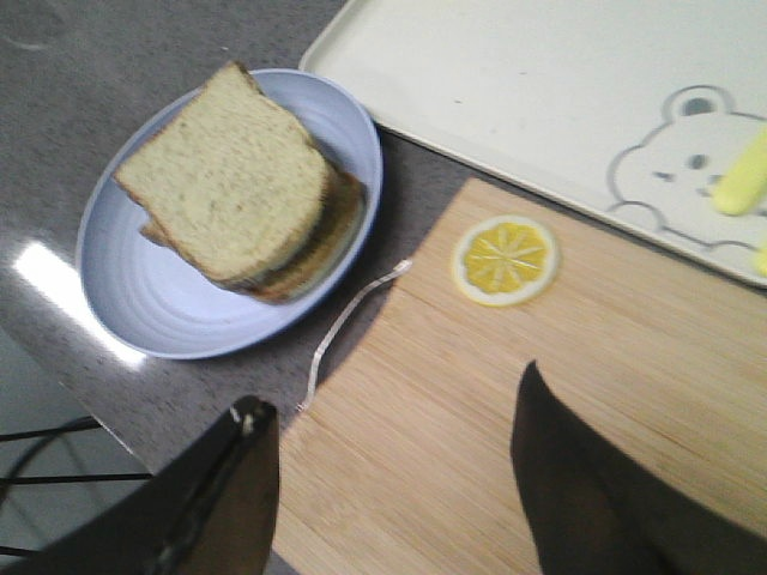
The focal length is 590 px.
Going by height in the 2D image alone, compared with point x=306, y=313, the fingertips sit lower.
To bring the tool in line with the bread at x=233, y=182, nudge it left.
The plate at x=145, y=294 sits 419 mm from the camera.
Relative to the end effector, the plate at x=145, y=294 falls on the left.
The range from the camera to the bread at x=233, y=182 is 364 mm.
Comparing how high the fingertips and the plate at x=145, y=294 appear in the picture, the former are lower.
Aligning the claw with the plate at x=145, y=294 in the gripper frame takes 171 mm to the left and 90 mm down.
